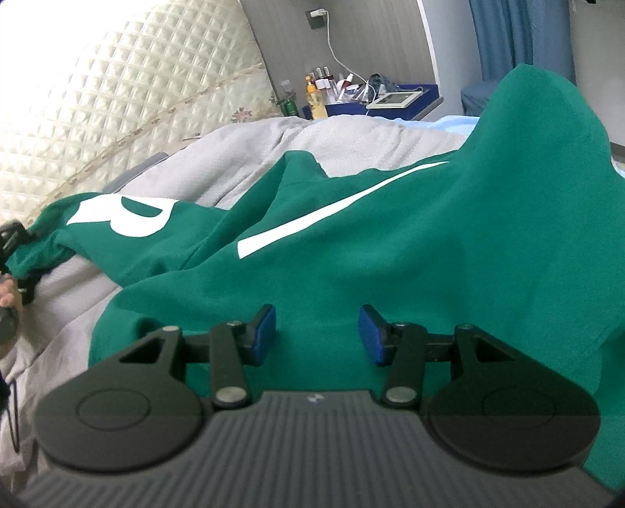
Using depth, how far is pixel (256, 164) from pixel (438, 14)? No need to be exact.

~117 centimetres

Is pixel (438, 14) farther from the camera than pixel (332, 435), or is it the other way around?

pixel (438, 14)

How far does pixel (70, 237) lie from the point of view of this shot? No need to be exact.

~31 centimetres

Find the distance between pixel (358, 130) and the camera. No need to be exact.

~43 centimetres

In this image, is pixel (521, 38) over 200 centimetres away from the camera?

nope

